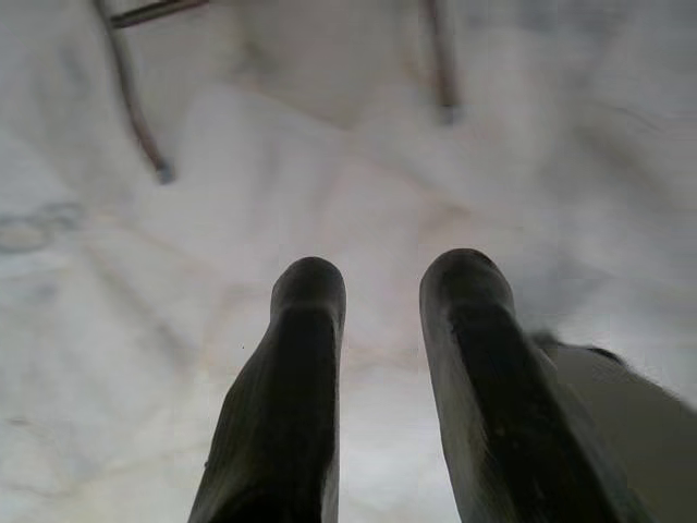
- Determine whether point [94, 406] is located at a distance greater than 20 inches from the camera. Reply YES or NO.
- YES.
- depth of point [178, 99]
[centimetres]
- 74.6 centimetres.
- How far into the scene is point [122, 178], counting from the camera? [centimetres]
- 74.8 centimetres.
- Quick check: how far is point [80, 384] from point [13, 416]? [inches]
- 6.0 inches.
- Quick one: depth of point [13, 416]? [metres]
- 0.798 metres.
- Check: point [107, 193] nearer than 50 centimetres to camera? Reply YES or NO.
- NO.
